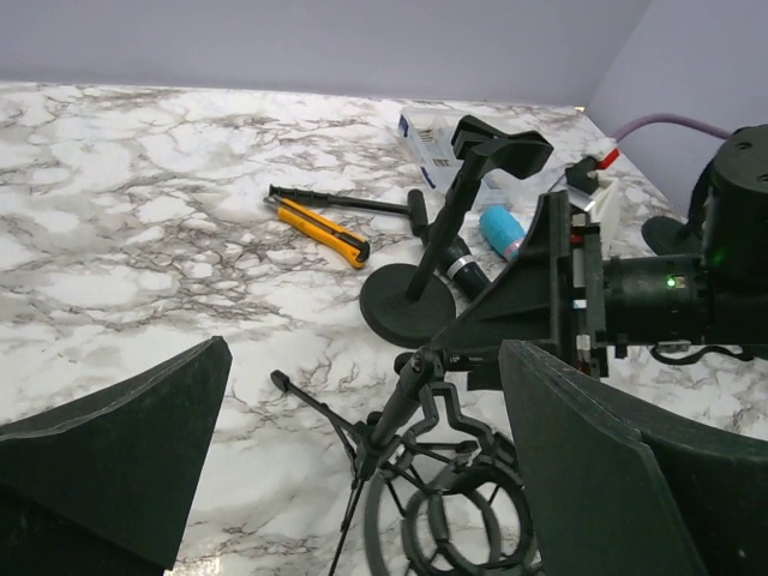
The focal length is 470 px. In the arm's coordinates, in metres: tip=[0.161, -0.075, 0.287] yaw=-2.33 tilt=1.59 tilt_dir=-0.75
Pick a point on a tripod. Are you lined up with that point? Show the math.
Tripod: pixel (379, 453)
Where the gripper would land if lowered straight down: (287, 551)
Error right in the image ~ 0.054 m
Error up in the image ~ 0.054 m
Image right, in the arm's axes = (cos(yaw), sin(yaw)) = (cos(-2.33), sin(-2.33)) = (-0.688, -0.725)
Image up, in the arm's axes = (-sin(yaw), cos(yaw)) = (0.725, -0.688)
Move = error right * image right + error up * image up = 0.054 * (-0.688, -0.725) + 0.054 * (0.725, -0.688) = (0.002, -0.076) m
New position = tip + move = (0.161, -0.075) + (0.002, -0.076) = (0.163, -0.151) m
Length of the move = sqrt(0.002**2 + (-0.076)**2) = 0.076 m
Lined up (within 0.02 m)? 0.076 >= 0.02, so no
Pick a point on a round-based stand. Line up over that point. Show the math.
Round-based stand: pixel (406, 323)
Where the gripper would land if lowered straight down: (287, 551)
Error right in the image ~ 0.093 m
Error up in the image ~ 0.218 m
Image right, in the arm's axes = (cos(yaw), sin(yaw)) = (cos(-2.33), sin(-2.33)) = (-0.688, -0.725)
Image up, in the arm's axes = (-sin(yaw), cos(yaw)) = (0.725, -0.688)
Move = error right * image right + error up * image up = 0.093 * (-0.688, -0.725) + 0.218 * (0.725, -0.688) = (0.094, -0.217) m
New position = tip + move = (0.161, -0.075) + (0.094, -0.217) = (0.255, -0.292) m
Length of the move = sqrt(0.094**2 + (-0.217)**2) = 0.236 m
Lined up to begin with (within 0.02 m)? 0.236 >= 0.02, so no
